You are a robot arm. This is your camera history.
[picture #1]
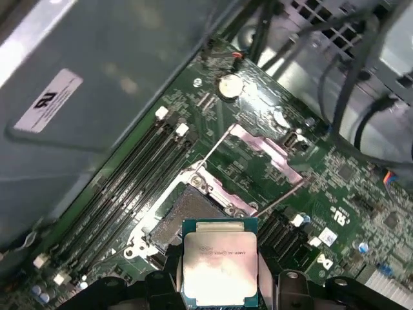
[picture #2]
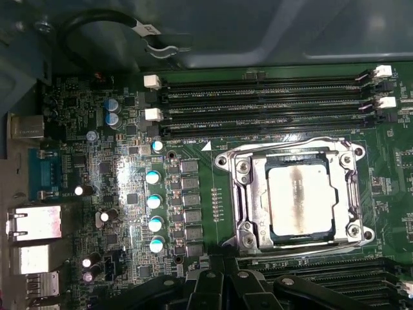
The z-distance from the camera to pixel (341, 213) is 6.5 in.
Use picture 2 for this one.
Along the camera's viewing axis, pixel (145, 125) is 6.6 in out.
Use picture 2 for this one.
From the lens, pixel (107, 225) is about 6.4 in away.
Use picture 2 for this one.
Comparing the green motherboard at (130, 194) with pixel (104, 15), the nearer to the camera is pixel (104, 15).
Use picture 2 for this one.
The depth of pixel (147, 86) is 6.1 in.
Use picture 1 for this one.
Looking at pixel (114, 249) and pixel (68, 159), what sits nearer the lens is pixel (68, 159).
